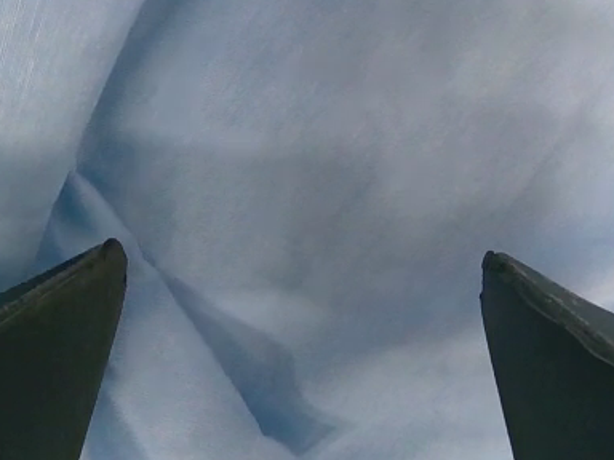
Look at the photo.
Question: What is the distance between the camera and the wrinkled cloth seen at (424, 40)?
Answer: approx. 155 mm

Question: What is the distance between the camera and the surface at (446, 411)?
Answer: approx. 206 mm

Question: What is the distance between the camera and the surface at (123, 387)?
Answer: approx. 178 mm

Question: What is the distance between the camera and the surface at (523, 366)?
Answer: approx. 118 mm

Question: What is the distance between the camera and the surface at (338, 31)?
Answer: approx. 151 mm

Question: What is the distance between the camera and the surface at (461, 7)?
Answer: approx. 152 mm

